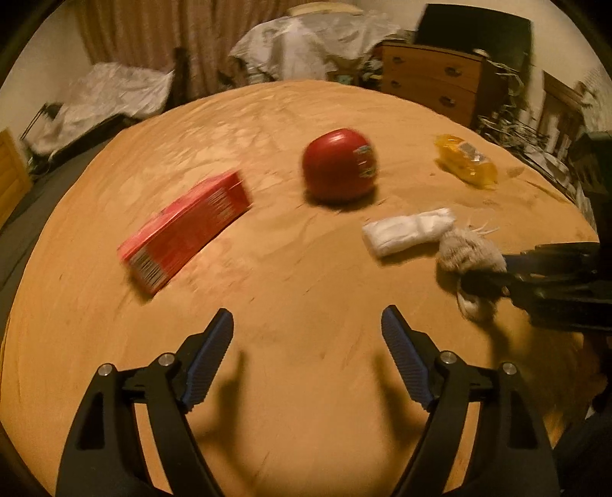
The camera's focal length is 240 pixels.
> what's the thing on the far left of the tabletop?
it's a long red box with a barcode on its end.
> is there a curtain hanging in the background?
yes, there's a brownish curtain hanging at the back.
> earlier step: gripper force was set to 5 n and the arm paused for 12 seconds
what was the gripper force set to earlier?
5 n
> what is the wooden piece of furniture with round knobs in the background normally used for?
storing things in drawers
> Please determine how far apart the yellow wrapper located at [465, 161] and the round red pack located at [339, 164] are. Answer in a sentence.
The distance of the yellow wrapper located at [465, 161] from the round red pack located at [339, 164] is about 18.9 centimetres.
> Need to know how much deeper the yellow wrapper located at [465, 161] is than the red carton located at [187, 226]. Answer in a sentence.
Taking the red carton located at [187, 226] as the reference, the yellow wrapper located at [465, 161] is farther away by 6.2 centimetres.
